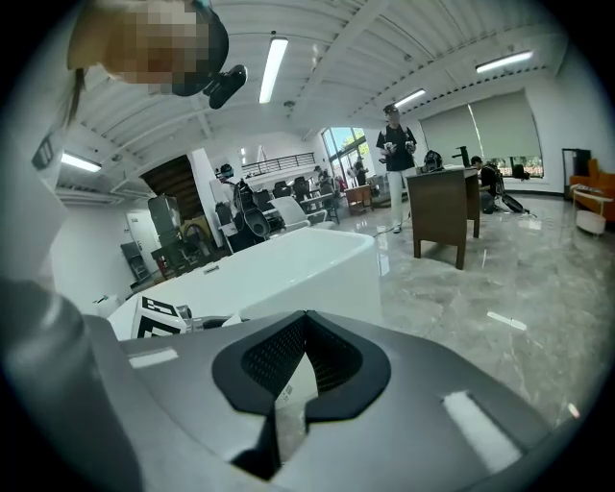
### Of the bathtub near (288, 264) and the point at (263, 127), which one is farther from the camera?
The point at (263, 127)

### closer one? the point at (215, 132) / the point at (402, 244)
The point at (402, 244)

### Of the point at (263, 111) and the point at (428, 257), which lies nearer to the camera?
The point at (428, 257)

